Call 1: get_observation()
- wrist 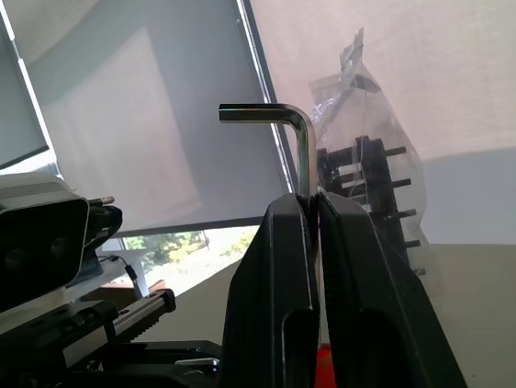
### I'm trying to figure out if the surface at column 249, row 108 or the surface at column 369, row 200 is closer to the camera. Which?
surface at column 249, row 108

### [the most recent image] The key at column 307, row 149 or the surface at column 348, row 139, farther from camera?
surface at column 348, row 139

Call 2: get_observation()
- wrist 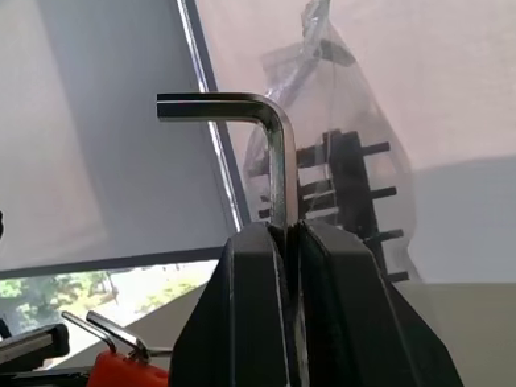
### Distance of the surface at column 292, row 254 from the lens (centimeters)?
9.6

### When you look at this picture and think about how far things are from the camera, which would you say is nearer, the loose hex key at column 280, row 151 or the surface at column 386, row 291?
surface at column 386, row 291

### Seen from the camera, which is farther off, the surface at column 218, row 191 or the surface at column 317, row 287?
surface at column 218, row 191

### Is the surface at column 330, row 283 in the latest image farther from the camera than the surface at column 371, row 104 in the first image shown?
nope

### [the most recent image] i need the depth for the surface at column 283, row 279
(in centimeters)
7.8

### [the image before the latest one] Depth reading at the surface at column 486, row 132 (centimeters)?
69.6

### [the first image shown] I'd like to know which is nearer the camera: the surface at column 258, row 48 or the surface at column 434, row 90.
surface at column 434, row 90

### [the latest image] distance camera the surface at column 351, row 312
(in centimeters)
6.7

